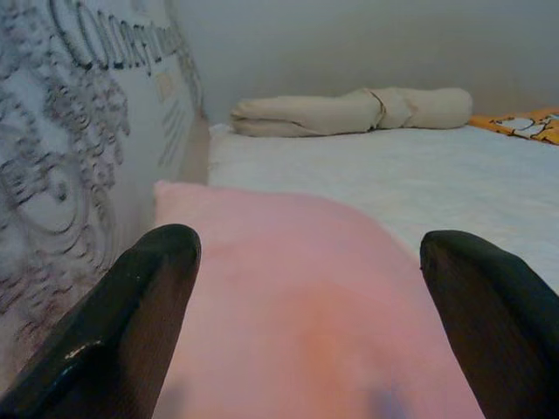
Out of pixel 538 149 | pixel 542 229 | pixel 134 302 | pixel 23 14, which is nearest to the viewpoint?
pixel 134 302

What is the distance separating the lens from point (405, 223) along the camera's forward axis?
0.610 m

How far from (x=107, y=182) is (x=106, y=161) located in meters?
0.020

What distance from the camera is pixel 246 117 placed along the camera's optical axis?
1.153m

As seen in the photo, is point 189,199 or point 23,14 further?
point 189,199

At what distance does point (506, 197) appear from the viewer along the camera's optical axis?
2.349 ft

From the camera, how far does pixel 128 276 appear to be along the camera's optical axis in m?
0.070

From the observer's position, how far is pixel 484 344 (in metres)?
0.072

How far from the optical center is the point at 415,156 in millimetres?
961

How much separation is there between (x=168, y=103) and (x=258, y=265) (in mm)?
522

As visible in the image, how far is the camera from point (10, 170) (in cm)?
16.9

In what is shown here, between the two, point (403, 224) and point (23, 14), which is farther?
point (403, 224)

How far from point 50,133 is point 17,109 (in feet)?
0.092

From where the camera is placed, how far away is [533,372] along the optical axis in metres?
0.060

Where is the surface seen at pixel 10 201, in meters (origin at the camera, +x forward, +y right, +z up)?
(0.164, -0.126, 0.004)

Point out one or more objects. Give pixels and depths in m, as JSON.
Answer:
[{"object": "orange patterned cloth", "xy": [524, 122], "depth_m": 1.220}, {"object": "pillow", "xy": [297, 297], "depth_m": 0.190}]

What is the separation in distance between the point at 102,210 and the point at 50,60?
4.21 inches

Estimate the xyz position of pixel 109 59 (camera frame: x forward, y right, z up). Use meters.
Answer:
(0.360, -0.176, 0.154)
